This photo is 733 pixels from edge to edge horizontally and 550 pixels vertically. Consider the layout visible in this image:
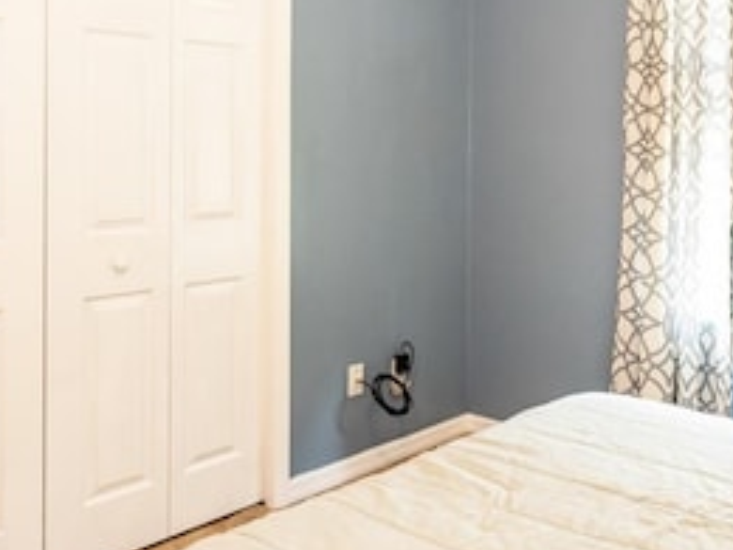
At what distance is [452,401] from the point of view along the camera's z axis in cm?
371

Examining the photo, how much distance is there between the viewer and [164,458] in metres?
2.86

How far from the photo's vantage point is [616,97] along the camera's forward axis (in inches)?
119

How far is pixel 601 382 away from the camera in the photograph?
10.7 feet

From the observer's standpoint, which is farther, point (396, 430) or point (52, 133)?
point (396, 430)

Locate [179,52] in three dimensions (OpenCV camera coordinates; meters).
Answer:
(-0.58, -0.72, 2.67)

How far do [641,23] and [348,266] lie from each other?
1431mm

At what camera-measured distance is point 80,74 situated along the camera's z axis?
97.8 inches

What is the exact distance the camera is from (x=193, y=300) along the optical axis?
2855mm

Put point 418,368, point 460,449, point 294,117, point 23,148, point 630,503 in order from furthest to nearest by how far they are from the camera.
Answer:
point 418,368 → point 294,117 → point 23,148 → point 460,449 → point 630,503

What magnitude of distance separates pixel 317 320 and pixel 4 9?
4.79ft

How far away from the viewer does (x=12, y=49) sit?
7.70 feet

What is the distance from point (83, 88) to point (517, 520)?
1748mm

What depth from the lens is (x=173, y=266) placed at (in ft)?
9.15

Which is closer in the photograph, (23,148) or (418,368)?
(23,148)

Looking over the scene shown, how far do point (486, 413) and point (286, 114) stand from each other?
1.62 m

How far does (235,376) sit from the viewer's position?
3.01 meters

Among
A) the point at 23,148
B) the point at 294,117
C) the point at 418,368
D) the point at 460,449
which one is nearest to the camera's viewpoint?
the point at 460,449

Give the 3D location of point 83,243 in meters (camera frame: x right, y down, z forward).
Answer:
(-0.80, -0.11, 2.58)

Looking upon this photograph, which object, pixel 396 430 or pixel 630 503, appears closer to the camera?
pixel 630 503

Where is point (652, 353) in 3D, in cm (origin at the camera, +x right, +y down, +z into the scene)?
(103, 28, 288)

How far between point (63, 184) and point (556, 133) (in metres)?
1.81

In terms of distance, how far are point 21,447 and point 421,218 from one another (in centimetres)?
163
